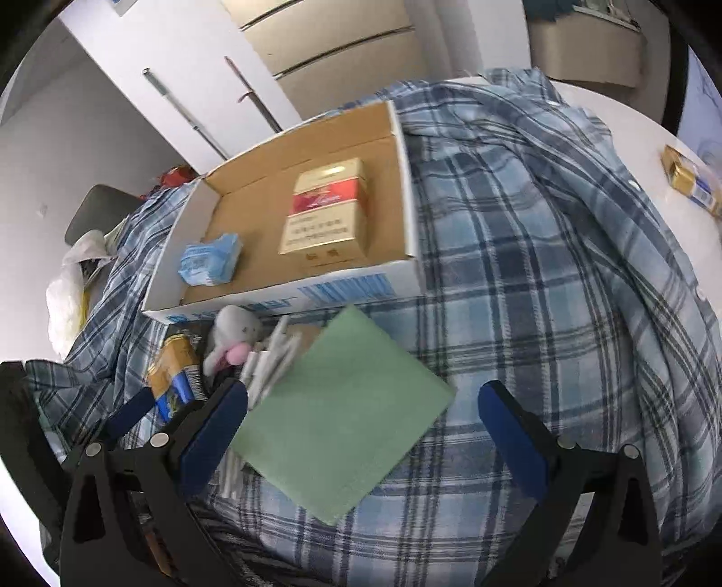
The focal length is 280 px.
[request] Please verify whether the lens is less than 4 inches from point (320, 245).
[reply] No.
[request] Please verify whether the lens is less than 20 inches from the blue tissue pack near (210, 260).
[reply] Yes.
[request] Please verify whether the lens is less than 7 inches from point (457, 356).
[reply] Yes.
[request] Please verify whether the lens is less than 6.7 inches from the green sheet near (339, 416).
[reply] Yes.
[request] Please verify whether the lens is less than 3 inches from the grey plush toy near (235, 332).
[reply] No.
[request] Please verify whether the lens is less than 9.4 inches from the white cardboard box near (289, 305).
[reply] Yes.
